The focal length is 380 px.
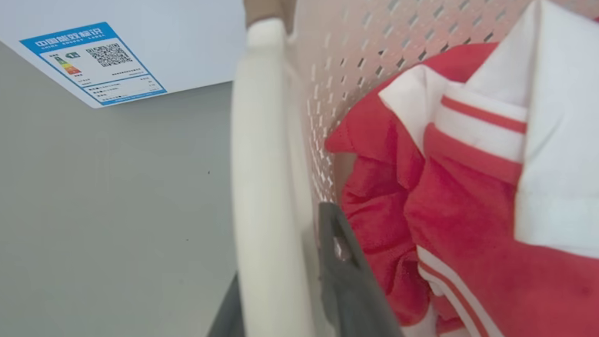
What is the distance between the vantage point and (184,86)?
1.257ft

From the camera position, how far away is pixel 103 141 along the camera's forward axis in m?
0.410

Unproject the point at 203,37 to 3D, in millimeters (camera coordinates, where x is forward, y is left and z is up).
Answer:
(309, 79, 107)

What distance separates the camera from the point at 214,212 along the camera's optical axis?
15.06 inches

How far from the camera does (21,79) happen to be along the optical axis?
1.429 ft

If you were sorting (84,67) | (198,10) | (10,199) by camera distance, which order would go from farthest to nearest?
1. (10,199)
2. (84,67)
3. (198,10)

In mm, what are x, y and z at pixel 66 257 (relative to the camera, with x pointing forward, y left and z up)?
(376, 238, -90)

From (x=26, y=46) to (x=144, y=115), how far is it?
5.28 inches

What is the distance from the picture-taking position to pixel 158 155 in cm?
40.2

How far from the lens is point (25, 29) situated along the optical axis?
0.276 m

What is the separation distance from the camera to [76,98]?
42.6 cm

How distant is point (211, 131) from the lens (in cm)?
40.7

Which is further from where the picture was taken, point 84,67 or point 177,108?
point 177,108

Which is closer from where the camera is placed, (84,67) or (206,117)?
(84,67)

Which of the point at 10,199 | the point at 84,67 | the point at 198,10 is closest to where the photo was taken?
the point at 198,10

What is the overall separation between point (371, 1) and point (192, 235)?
293mm

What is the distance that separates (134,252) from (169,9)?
235 millimetres

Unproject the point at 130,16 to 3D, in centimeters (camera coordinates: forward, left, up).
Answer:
(27.6, 12.4, 11.1)

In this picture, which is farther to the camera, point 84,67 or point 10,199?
point 10,199

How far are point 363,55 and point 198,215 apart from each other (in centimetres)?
26.5

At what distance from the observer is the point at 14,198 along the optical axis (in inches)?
15.61

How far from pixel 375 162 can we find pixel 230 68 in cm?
22.7

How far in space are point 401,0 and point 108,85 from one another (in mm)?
298
